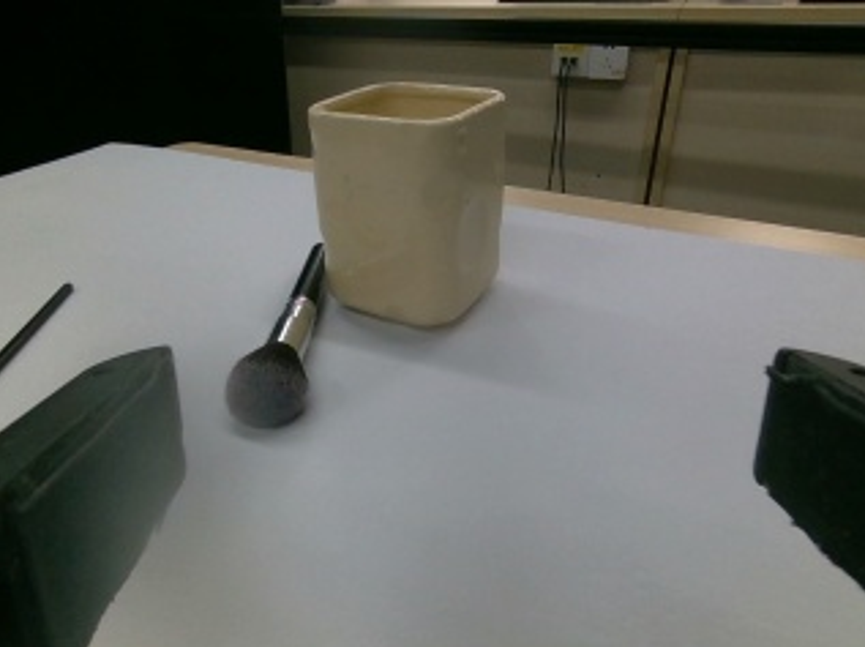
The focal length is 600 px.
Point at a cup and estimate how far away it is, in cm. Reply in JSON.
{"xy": [405, 135], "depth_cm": 25.8}
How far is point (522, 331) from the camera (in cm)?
31.2
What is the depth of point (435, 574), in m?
0.191
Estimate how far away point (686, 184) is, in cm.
142.8
